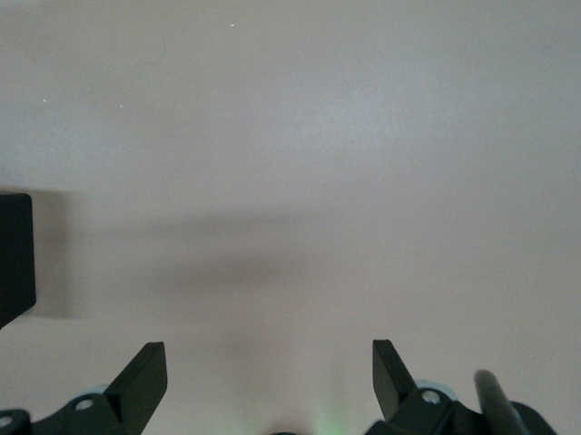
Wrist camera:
**Question:** depth from camera for the spot at pixel column 90, row 162
Round it. Spell it out.
**Answer:** sixty-three centimetres

**Question:** Please tell me the depth of the spot at pixel column 98, row 42 as seen from the camera. Round it. Spell it out.
**Answer:** fifty-nine centimetres

**Question:** Taking depth into account, what's the distance between the spot at pixel column 380, row 177 and the spot at pixel column 321, row 82? Round it. Spell it out.
**Answer:** nineteen centimetres

**Question:** How far is the spot at pixel column 380, row 177 from me, looking through this camera? Round it. Spell it out.
**Answer:** sixty-two centimetres

**Question:** Estimate the distance between the camera and the spot at pixel column 321, row 82. Round it. Spell it out.
**Answer:** fifty-nine centimetres

**Question:** The spot at pixel column 405, row 227: more than 81 centimetres from the lens or not? Reply YES or NO.
**Answer:** NO

**Question:** So how far away from us is the spot at pixel column 190, row 186 in this picture? Round it. Spell it out.
**Answer:** sixty-three centimetres

